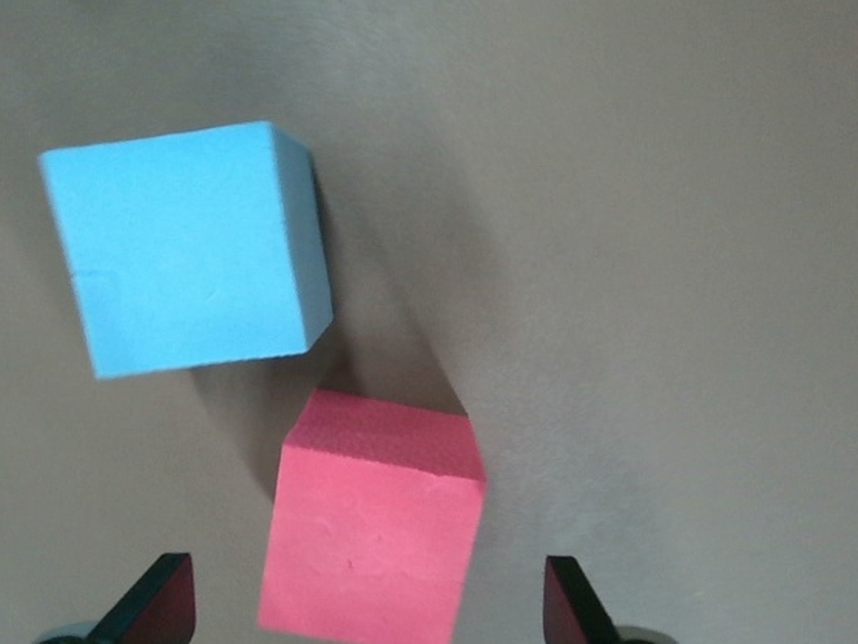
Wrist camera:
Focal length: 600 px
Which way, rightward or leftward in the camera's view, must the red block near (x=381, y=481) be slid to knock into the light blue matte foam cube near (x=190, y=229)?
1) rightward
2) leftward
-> 2
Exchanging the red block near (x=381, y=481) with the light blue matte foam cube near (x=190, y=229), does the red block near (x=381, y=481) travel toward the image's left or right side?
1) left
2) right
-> 1
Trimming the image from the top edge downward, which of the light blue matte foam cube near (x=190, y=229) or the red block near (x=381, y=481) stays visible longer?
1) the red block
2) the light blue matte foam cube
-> 1
